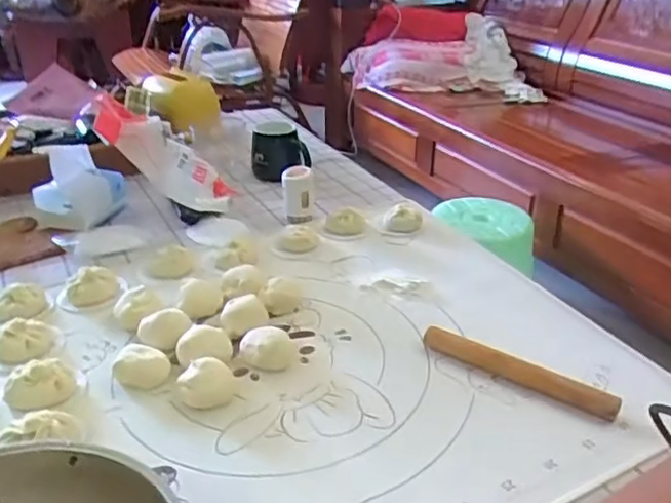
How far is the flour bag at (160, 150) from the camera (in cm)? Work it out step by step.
Endpoints: (97, 97), (225, 212)
True size ~ 26.9 cm
Size in pixels = sqrt((225 - 97)**2 + (212 - 97)**2) = 172 px
Focal length ~ 640 px
Depth = focal length * true size / size in pixels = 640 * 26.9 / 172 = 100.1 cm
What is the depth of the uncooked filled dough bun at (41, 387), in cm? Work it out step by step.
Endpoints: (3, 389), (77, 381)
True size ~ 7.6 cm
Size in pixels = sqrt((77 - 3)**2 + (389 - 381)**2) = 74 px
Depth = focal length * true size / size in pixels = 640 * 7.6 / 74 = 65.7 cm
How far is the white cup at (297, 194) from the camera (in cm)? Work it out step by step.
Endpoints: (296, 165), (301, 222)
True size ~ 9.1 cm
Size in pixels = sqrt((301 - 296)**2 + (222 - 165)**2) = 57 px
Depth = focal length * true size / size in pixels = 640 * 9.1 / 57 = 102.2 cm
